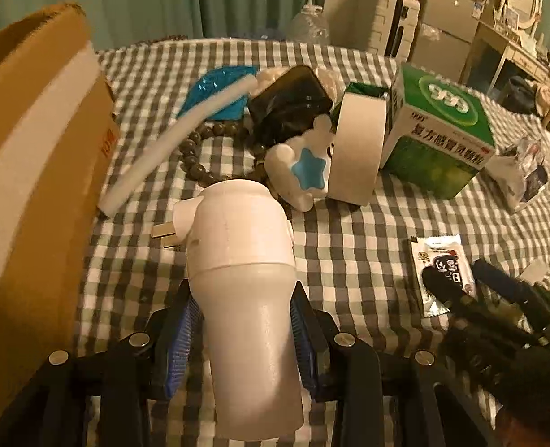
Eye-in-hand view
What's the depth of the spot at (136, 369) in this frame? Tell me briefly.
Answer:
Close to 0.063 m.
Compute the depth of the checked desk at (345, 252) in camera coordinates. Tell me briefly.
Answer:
It's about 0.190 m away.
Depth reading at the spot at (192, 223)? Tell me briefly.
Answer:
0.108 m, roughly.
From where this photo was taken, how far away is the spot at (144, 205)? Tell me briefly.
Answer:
0.192 m, roughly.
